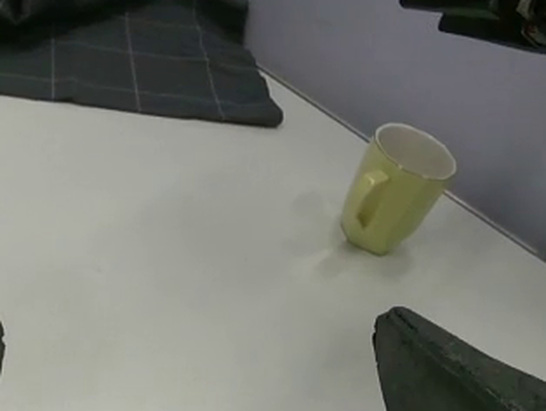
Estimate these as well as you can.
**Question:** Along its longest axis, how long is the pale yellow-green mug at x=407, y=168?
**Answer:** about 12.6 cm

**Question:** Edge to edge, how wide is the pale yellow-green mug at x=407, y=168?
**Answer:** about 7.6 cm

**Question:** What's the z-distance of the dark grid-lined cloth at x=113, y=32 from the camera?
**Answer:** about 86.5 cm

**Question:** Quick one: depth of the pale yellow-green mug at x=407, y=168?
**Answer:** about 65.4 cm

